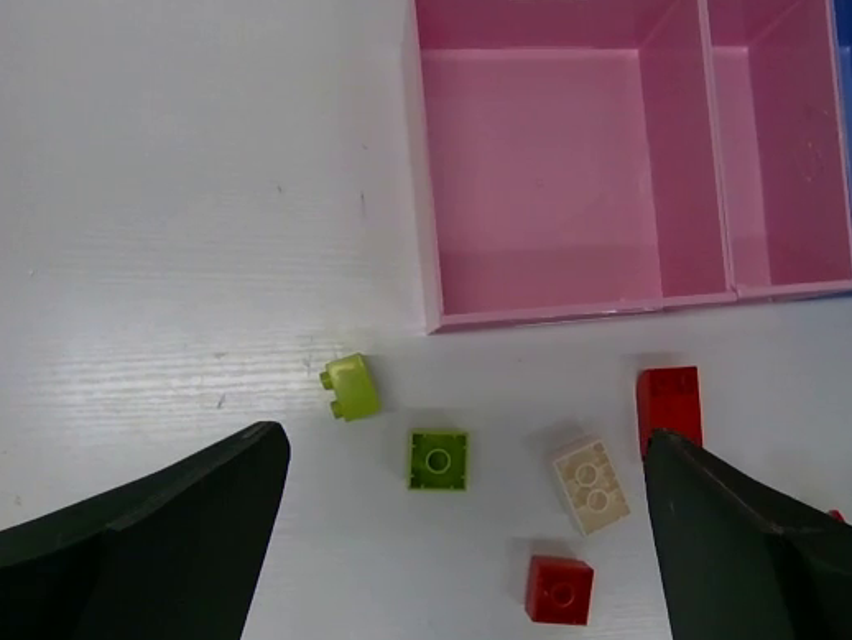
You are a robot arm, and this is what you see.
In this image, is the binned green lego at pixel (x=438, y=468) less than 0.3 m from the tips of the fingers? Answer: Yep.
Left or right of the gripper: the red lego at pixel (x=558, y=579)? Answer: Right.
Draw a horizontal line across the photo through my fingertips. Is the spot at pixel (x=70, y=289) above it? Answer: Yep.
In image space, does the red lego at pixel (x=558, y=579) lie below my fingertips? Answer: Yep.
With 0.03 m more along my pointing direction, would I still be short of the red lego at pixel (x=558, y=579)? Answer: Yep.
